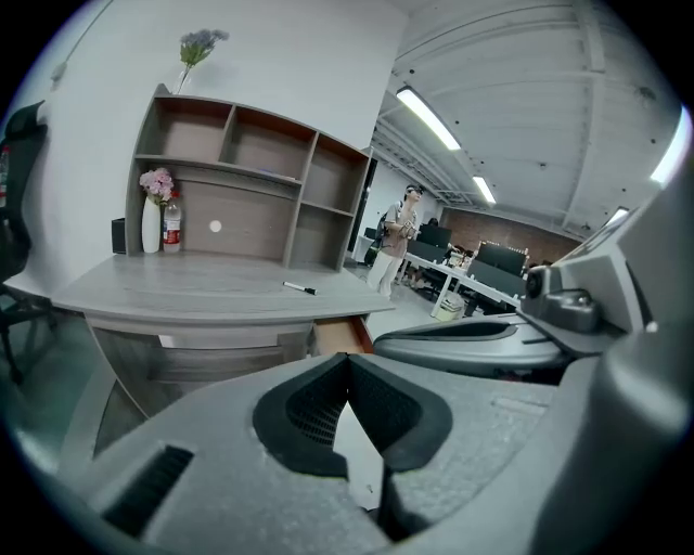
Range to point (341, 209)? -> 0.786 meters.
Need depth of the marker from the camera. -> 0.498 meters.
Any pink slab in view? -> No.
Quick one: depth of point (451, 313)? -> 2.131 meters.
